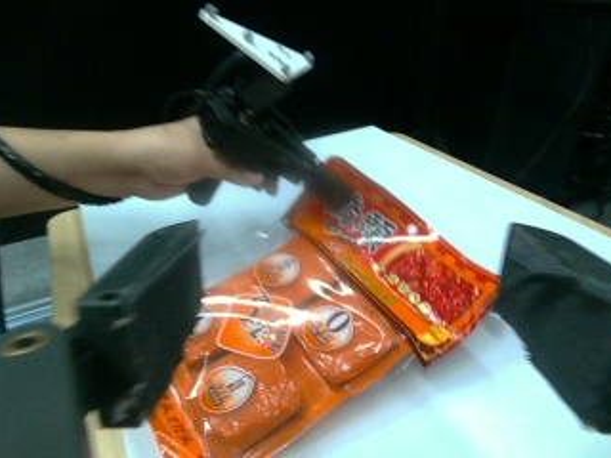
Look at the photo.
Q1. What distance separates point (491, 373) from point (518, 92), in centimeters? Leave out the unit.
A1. 137.5

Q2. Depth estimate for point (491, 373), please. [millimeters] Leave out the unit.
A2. 305

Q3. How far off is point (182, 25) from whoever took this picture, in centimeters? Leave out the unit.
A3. 115.4

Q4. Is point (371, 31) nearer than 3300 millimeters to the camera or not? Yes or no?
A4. yes

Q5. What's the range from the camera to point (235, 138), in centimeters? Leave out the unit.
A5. 31.5

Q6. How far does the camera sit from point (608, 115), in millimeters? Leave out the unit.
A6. 1665

